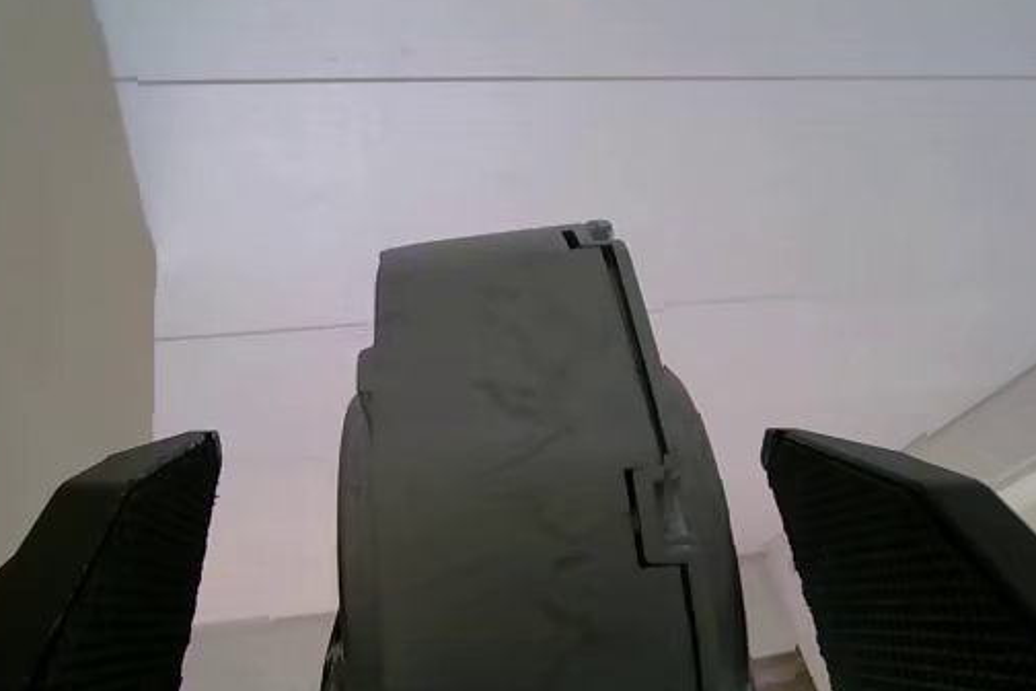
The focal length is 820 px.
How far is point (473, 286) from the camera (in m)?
0.108
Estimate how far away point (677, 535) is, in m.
0.086
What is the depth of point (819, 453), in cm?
9.0
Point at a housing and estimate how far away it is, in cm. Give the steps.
Location: (504, 568)
Edges: (340, 547), (732, 547)
Size in pixels = 732 − 340 = 392 px
Real size ≈ 4.3 cm
Depth = focal length × real size / size in pixels = 820 × 4.3 / 392 = 9.0 cm
